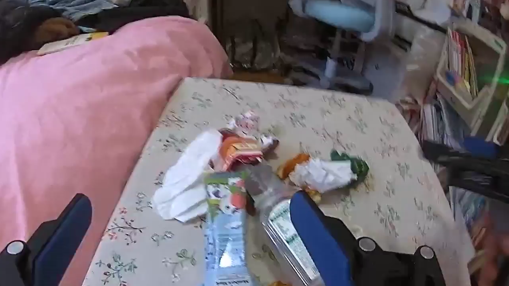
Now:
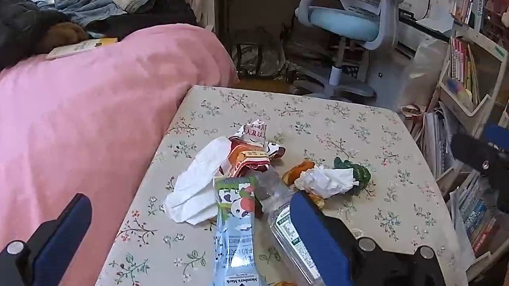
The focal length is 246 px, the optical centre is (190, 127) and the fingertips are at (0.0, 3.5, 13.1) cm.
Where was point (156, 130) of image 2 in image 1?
[144, 124]
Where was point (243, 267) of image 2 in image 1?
[233, 268]
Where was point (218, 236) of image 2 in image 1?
[208, 234]
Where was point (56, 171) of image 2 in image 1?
[42, 169]
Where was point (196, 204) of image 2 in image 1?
[185, 200]
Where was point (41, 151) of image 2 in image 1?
[28, 149]
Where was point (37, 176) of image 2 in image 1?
[24, 175]
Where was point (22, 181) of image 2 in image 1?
[9, 180]
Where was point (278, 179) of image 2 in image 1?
[271, 173]
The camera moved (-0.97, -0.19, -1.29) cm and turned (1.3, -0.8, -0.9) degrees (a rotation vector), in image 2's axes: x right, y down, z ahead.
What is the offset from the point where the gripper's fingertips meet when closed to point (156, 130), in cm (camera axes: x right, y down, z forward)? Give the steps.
Match in image 1: (144, 124)
Lens distortion: small
Corrected for the turn = (144, 124) rotated by (-1.3, 0.8, 0.9) degrees = (148, 129)
Shift in x = 148 - 156 = -8 px, too small to triangulate
Depth: about 38.7 cm
Right of the camera: about -5.5 cm
Down from the camera: about 0.5 cm
From the fingertips = (right, down, depth) - fingertips = (-5.5, 0.5, 38.7) - (0.0, 3.5, 13.1) = (-5.5, -3.0, 25.6) cm
Between the fingers? no
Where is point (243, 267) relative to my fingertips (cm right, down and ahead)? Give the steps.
Match in image 1: (233, 268)
Lens distortion: too large to triangulate
Depth: about 17.3 cm
Right of the camera: about 4.3 cm
Down from the camera: about 11.4 cm
From the fingertips = (right, down, depth) - fingertips = (4.3, 11.4, 17.3) - (0.0, 3.5, 13.1) = (4.3, 7.9, 4.2) cm
Between the fingers? no
